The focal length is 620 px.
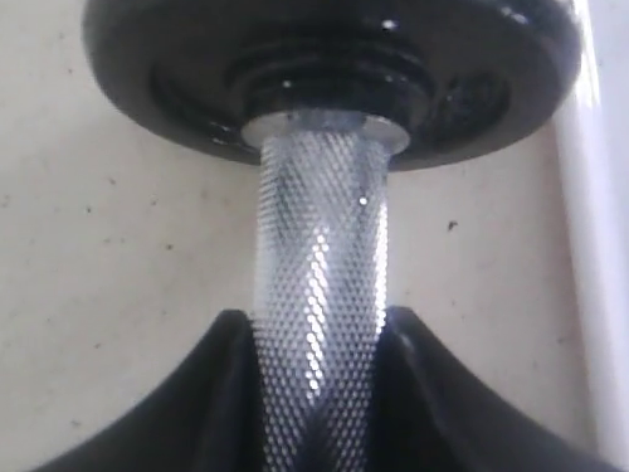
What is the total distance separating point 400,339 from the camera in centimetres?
10.5

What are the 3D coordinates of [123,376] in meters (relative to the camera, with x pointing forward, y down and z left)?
(0.168, 0.038, 0.051)

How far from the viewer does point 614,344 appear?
18.0 centimetres

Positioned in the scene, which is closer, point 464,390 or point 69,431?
point 464,390

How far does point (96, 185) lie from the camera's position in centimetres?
17.9

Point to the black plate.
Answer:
(167, 43)

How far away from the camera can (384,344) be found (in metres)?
0.11

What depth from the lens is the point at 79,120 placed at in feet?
0.60

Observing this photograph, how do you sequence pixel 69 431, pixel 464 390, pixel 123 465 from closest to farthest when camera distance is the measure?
pixel 123 465
pixel 464 390
pixel 69 431

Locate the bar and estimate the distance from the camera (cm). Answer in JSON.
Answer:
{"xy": [320, 257], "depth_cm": 10.4}

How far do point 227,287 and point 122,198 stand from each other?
40 mm

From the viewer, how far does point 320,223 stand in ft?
0.34

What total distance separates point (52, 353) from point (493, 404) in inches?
4.90

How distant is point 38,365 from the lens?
0.17 m

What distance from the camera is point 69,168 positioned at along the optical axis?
0.590ft

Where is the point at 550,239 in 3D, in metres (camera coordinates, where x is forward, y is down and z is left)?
(0.187, 0.001, -0.071)

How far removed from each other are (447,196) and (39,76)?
0.417 ft

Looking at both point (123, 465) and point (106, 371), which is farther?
point (106, 371)

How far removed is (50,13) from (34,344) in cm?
10.0
